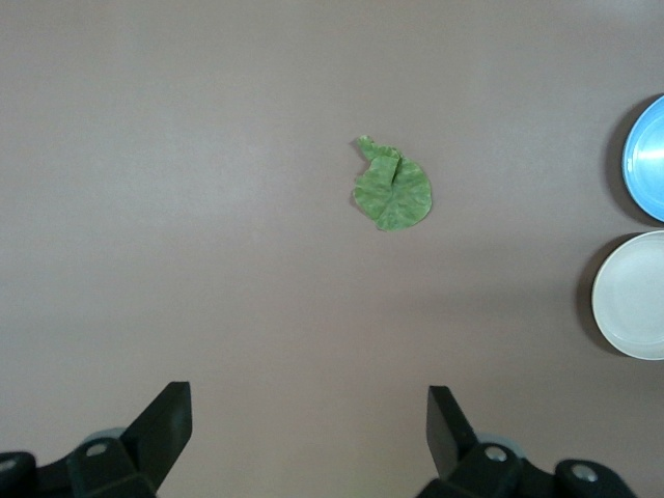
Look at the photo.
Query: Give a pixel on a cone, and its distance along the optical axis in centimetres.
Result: Not found.
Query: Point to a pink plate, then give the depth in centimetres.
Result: No pink plate in this image.
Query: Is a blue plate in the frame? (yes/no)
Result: Yes.
